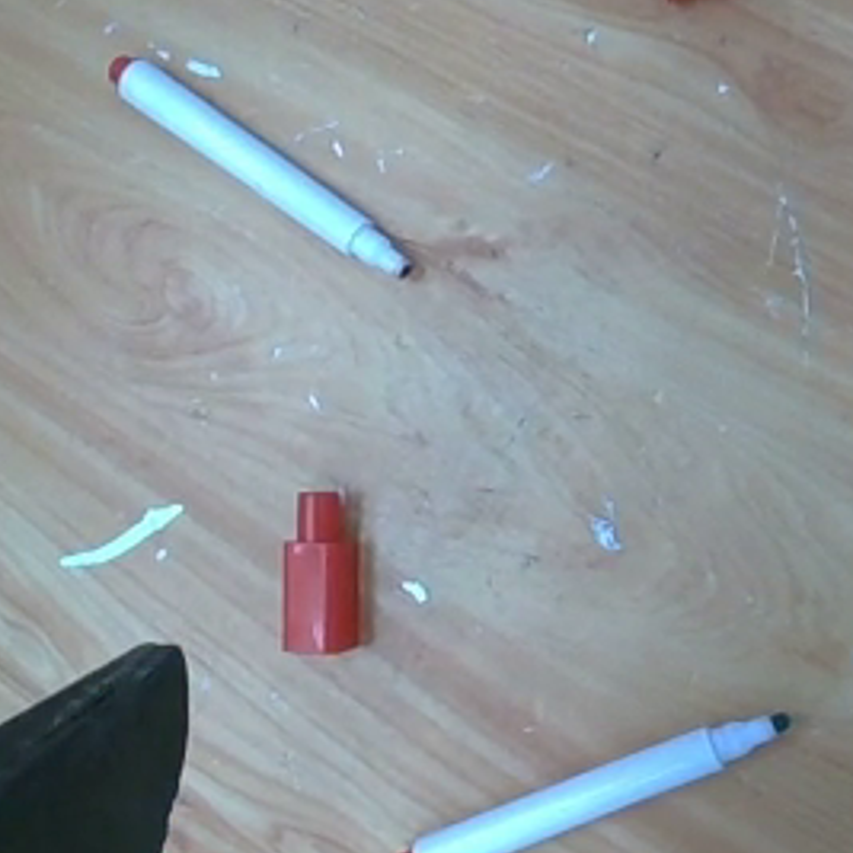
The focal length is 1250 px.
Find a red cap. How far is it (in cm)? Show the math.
Position in the image: (321, 563)
Opposite edges: (321, 493), (321, 653)
Apparent span = 653 - 493 = 160 px
Actual span ≈ 3.3 cm
Depth = focal length * actual span / apparent span = 1250 * 3.3 / 160 = 25.8 cm
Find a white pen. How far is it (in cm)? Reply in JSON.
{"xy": [694, 755], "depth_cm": 24.1}
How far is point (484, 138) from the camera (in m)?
0.259
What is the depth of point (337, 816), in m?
0.269
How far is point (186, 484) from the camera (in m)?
0.278
